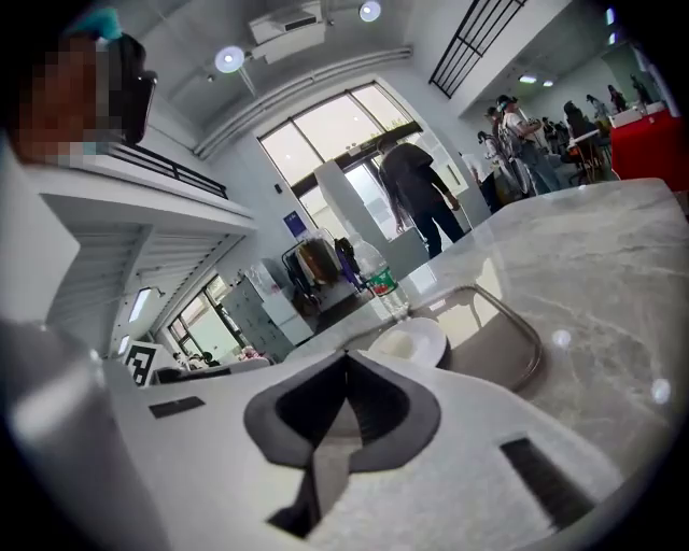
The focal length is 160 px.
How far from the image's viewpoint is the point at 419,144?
225.6cm

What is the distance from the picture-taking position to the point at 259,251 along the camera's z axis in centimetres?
310.3

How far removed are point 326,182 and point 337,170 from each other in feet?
0.599

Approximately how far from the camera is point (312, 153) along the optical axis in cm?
316.8

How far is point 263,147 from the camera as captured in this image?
114.18 inches

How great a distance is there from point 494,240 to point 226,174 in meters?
4.552

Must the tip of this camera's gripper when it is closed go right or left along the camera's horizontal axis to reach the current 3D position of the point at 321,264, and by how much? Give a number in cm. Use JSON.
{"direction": "left", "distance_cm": 42.8}

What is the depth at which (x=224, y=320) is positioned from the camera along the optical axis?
3.542 meters

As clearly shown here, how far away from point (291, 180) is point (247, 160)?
114.9cm

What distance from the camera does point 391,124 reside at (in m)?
3.122

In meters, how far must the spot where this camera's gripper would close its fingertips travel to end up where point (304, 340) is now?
3.135

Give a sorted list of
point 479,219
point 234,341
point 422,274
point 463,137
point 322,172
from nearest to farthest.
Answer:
point 422,274 < point 322,172 < point 479,219 < point 463,137 < point 234,341

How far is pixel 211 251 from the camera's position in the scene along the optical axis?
298.5 centimetres

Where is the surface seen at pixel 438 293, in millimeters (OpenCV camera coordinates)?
(223, 55, 358)

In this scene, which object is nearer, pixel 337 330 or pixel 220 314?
pixel 337 330

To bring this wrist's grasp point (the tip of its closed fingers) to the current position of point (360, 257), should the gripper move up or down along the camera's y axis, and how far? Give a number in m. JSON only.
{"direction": "up", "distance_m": 0.084}

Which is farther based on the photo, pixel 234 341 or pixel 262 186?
pixel 234 341

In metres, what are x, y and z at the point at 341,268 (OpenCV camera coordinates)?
(-0.076, -0.034, 2.829)

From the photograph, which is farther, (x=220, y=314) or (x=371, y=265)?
(x=220, y=314)

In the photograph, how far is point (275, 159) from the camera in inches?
123.30

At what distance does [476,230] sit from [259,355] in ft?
12.255

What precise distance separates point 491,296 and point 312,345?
21.24 inches

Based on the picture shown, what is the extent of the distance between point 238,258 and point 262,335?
1.678 meters

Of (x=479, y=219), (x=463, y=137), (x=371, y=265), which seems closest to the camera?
(x=371, y=265)

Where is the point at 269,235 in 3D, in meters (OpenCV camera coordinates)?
(-1.548, -0.715, 3.076)

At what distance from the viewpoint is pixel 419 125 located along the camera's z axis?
2976mm

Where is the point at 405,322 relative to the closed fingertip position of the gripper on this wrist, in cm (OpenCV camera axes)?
(13.2, 5.7, 21.6)
